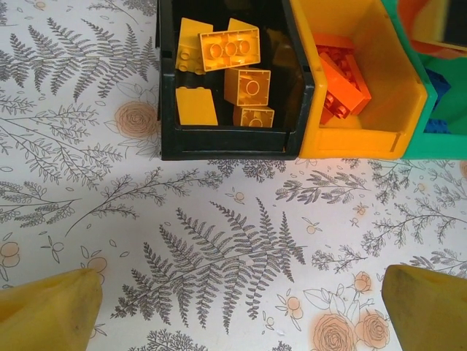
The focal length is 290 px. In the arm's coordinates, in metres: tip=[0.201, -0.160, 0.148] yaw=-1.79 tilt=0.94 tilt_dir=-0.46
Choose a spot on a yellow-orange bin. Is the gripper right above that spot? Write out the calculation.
Yellow-orange bin: pixel (378, 133)
Where the gripper would land: (185, 298)
Offset right in the image ≈ 0.170 m
Offset up in the image ≈ 0.144 m
Image right, in the arm's axes = (cos(yaw), sin(yaw)) = (cos(-1.79), sin(-1.79)) = (-0.217, -0.976)
Image up, in the arm's axes = (-sin(yaw), cos(yaw)) = (0.976, -0.217)
Move = offset right × image right + offset up × image up = 0.170 × (-0.217, -0.976) + 0.144 × (0.976, -0.217) = (0.104, -0.197) m
New position = tip + move = (0.201, -0.160) + (0.104, -0.197) = (0.305, -0.357) m
Distance to move = √(0.104² + (-0.197)²) = 0.223 m
Lined up (within 0.02 m)? 0.223 ≥ 0.02, so no
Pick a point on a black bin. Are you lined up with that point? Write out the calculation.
Black bin: pixel (224, 140)
Where the gripper would land: (185, 298)
Offset right in the image ≈ 0.019 m
Offset up in the image ≈ 0.117 m
Image right, in the arm's axes = (cos(yaw), sin(yaw)) = (cos(-1.79), sin(-1.79)) = (-0.217, -0.976)
Image up, in the arm's axes = (-sin(yaw), cos(yaw)) = (0.976, -0.217)
Move = offset right × image right + offset up × image up = 0.019 × (-0.217, -0.976) + 0.117 × (0.976, -0.217) = (0.110, -0.044) m
New position = tip + move = (0.201, -0.160) + (0.110, -0.044) = (0.311, -0.204) m
Distance to move = √(0.110² + (-0.044)²) = 0.118 m
Lined up (within 0.02 m)? 0.118 ≥ 0.02, so no
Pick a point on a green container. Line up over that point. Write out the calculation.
Green container: pixel (427, 145)
Where the gripper would land: (185, 298)
Offset right in the image ≈ 0.237 m
Offset up in the image ≈ 0.145 m
Image right, in the arm's axes = (cos(yaw), sin(yaw)) = (cos(-1.79), sin(-1.79)) = (-0.217, -0.976)
Image up, in the arm's axes = (-sin(yaw), cos(yaw)) = (0.976, -0.217)
Move = offset right × image right + offset up × image up = 0.237 × (-0.217, -0.976) + 0.145 × (0.976, -0.217) = (0.090, -0.263) m
New position = tip + move = (0.201, -0.160) + (0.090, -0.263) = (0.291, -0.423) m
Distance to move = √(0.090² + (-0.263)²) = 0.278 m
Lined up already (within 0.02 m)? 0.278 ≥ 0.02, so no
